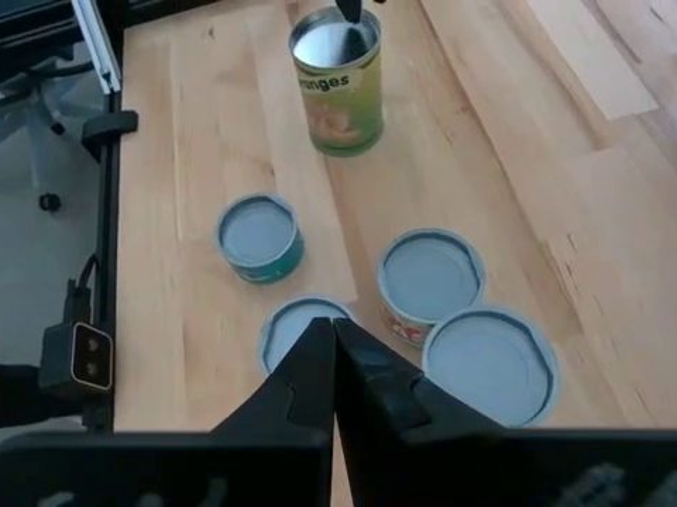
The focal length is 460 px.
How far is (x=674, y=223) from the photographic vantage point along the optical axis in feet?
1.146

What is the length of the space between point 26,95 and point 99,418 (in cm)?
142.2

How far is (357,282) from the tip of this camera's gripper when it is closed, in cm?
24.2

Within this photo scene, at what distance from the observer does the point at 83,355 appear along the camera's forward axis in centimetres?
30.0

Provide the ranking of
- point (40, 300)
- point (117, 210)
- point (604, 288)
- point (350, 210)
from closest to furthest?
1. point (604, 288)
2. point (350, 210)
3. point (117, 210)
4. point (40, 300)

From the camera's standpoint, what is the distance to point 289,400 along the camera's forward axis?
65 millimetres

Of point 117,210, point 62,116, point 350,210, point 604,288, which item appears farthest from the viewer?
point 62,116

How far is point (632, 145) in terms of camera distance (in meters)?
0.382

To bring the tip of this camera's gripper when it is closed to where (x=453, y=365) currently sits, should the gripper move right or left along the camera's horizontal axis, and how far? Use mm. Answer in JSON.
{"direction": "right", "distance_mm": 58}

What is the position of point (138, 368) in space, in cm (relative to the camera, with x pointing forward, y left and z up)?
(33.5, 15.3, -8.8)

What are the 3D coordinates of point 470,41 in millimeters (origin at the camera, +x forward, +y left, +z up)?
(455, -126, 205)

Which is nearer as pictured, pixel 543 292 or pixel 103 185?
pixel 543 292

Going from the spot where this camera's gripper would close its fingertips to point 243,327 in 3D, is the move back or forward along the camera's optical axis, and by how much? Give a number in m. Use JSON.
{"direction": "forward", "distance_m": 0.233}

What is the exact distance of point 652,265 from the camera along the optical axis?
0.336 metres

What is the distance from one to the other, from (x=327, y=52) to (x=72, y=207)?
1.477m

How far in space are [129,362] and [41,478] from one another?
342 mm

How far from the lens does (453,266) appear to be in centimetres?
29.3

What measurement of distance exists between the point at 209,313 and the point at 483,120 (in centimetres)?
28.4

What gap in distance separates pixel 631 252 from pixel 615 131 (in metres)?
0.111

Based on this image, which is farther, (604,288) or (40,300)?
(40,300)

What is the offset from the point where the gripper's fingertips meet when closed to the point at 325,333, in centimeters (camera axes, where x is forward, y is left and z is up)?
(-1.5, 0.3, 0.3)

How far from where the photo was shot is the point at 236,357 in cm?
33.2

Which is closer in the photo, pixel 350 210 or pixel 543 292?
pixel 543 292

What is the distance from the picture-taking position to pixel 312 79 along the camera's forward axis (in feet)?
1.099

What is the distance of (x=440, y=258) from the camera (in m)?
0.296

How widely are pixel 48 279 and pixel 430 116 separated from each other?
1.397m

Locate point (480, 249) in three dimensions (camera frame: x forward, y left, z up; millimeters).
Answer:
(353, -105, 3)
